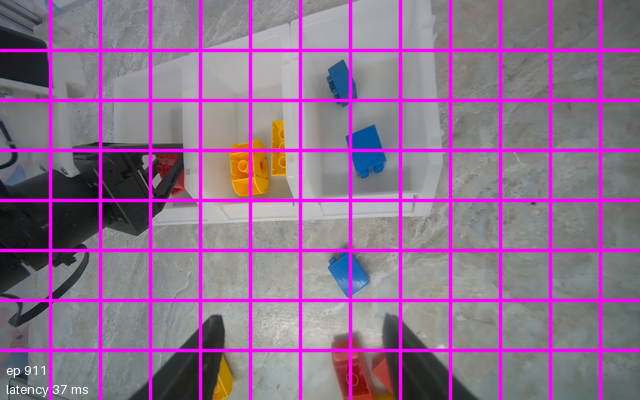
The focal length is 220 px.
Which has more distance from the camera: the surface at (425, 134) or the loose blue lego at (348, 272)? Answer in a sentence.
Given the loose blue lego at (348, 272) and the surface at (425, 134), the farther one from the lens is the loose blue lego at (348, 272).
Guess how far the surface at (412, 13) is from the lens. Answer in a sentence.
The distance between the camera and the surface at (412, 13) comes out to 194 millimeters.
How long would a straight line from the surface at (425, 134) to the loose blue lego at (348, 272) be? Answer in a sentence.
The Euclidean distance from the surface at (425, 134) to the loose blue lego at (348, 272) measures 154 millimeters.
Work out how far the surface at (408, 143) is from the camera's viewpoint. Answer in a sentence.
Relative to the camera, the surface at (408, 143) sits at a depth of 248 millimeters.
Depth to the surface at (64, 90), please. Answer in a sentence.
The depth of the surface at (64, 90) is 167 millimeters.
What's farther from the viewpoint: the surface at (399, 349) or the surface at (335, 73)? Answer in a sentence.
In this photo, of the surface at (399, 349) and the surface at (335, 73), the more distant one is the surface at (335, 73).
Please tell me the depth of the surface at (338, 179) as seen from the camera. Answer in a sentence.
The image puts the surface at (338, 179) at a depth of 273 millimeters.
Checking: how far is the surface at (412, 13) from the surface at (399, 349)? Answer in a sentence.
The actual distance between the surface at (412, 13) and the surface at (399, 349) is close to 239 millimeters.
